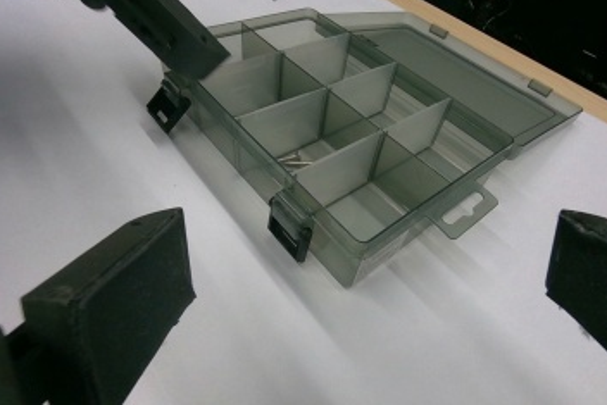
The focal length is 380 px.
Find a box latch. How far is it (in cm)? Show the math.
Position in the image: (288, 221)
Edge pixels: (271, 206), (309, 244)
Apparent span = sqrt((309 - 271)^2 + (244 - 206)^2) = 54 px
True span: about 2.6 cm
Distance from the camera = focal length * true span / apparent span = 380 * 2.6 / 54 = 18.3 cm
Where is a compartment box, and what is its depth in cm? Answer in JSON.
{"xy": [345, 171], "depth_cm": 20.7}
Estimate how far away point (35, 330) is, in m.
0.054
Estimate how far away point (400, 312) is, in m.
0.181
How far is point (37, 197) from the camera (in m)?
0.195
